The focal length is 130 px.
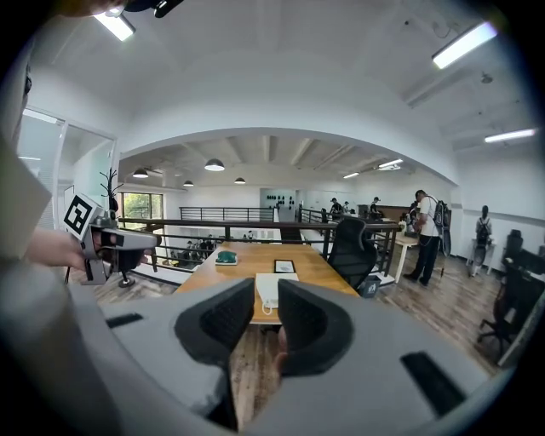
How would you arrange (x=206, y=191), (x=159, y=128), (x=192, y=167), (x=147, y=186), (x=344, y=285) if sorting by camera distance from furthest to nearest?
(x=206, y=191)
(x=192, y=167)
(x=147, y=186)
(x=159, y=128)
(x=344, y=285)

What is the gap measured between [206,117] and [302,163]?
236.05 inches

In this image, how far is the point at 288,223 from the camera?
1545 millimetres

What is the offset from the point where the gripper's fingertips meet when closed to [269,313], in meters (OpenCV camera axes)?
(0.023, 0.360, 0.373)

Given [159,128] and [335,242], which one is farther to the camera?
[159,128]

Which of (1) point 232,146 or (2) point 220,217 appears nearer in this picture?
(1) point 232,146

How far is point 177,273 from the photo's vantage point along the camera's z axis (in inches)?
68.52

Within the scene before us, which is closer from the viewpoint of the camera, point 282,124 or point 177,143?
point 282,124

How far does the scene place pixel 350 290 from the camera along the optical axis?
0.60 m

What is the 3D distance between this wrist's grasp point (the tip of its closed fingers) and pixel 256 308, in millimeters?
545

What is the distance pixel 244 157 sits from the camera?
5992 mm

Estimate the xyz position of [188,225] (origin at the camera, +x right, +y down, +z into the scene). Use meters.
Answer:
(-1.016, 0.097, 1.551)

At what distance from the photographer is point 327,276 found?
0.77 metres

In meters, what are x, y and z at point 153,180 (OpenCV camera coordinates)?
(-5.017, -1.656, 4.578)

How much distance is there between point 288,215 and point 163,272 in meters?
6.57

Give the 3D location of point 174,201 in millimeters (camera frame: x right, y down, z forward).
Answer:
(-5200, -937, 6399)

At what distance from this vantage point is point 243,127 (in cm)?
135.9

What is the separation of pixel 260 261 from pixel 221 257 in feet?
0.99

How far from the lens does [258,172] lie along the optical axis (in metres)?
6.75

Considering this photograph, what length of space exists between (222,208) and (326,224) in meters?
6.35

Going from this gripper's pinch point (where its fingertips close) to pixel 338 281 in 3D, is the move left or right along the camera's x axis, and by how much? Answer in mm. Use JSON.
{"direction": "right", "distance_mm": 467}

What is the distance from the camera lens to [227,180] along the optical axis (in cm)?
672.7

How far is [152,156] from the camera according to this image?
396.4cm

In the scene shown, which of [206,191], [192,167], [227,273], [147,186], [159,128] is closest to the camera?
[227,273]

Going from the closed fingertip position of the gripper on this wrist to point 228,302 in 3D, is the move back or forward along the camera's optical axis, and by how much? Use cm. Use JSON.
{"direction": "back", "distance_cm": 3.4}

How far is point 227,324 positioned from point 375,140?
2.40 meters

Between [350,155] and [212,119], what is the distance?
17.649ft
